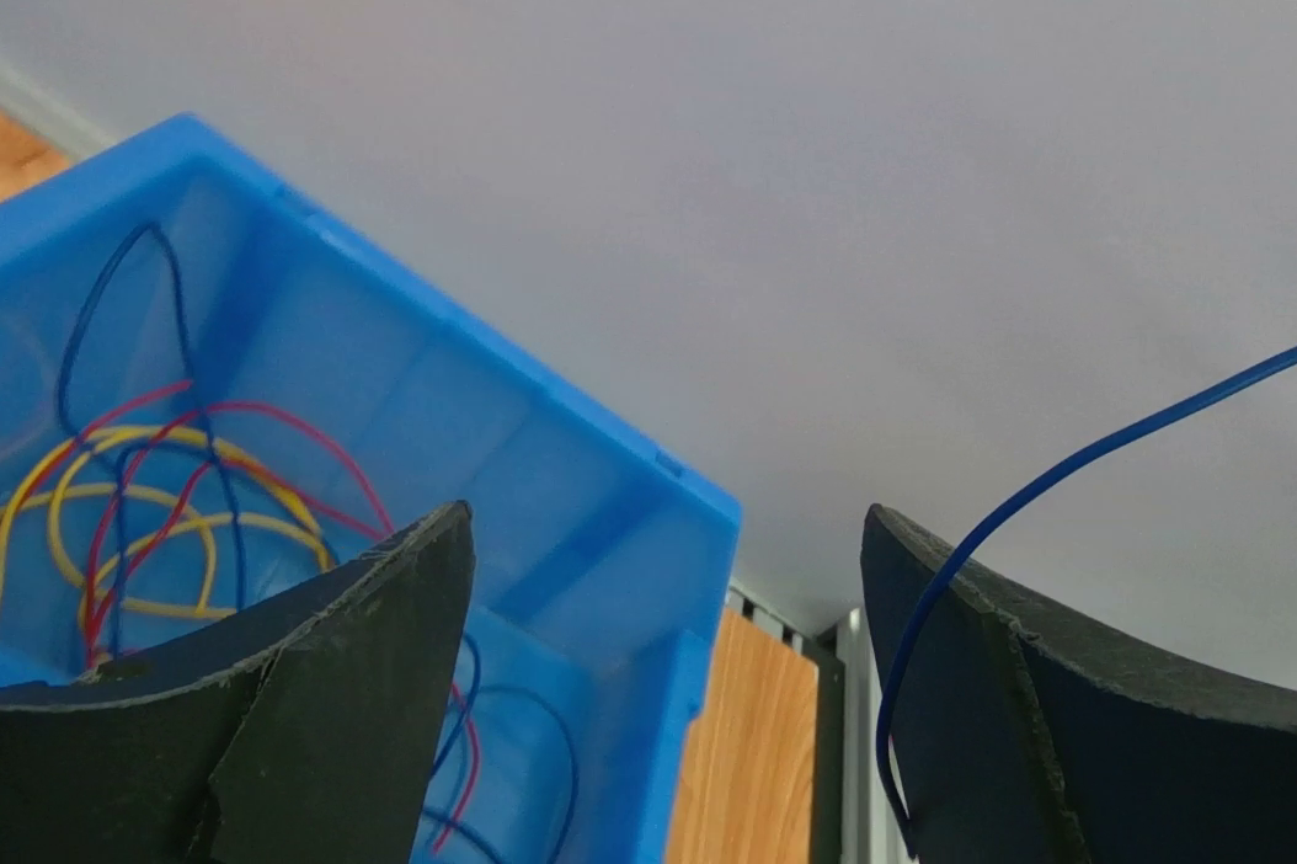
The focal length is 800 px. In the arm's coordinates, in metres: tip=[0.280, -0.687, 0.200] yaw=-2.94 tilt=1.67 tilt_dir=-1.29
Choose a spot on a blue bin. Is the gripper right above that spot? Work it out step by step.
Blue bin: at (334, 339)
Going straight down, the gripper lands at: (347, 804)
Gap right in the image ~ -0.065 m
Gap up in the image ~ 0.106 m
Image right, in the arm's axes = (cos(yaw), sin(yaw)) = (cos(-2.94), sin(-2.94)) = (-0.980, -0.200)
Image up, in the arm's axes = (-sin(yaw), cos(yaw)) = (0.200, -0.980)
Move = gap right * image right + gap up * image up = -0.065 * (-0.980, -0.200) + 0.106 * (0.200, -0.980) = (0.085, -0.091) m
Target = tip + move = (0.280, -0.687) + (0.085, -0.091) = (0.365, -0.778) m
Length of the move = sqrt(0.085**2 + (-0.091)**2) = 0.125 m
Lined up (within 0.02 m)? 0.125 >= 0.02, so no
